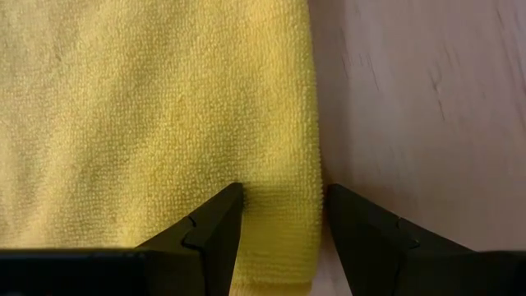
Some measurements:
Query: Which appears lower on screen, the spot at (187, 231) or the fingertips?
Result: the spot at (187, 231)
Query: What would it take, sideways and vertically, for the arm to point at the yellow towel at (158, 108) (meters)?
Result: 0.05m to the left, 0.03m up
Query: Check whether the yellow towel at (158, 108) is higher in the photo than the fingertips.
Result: yes
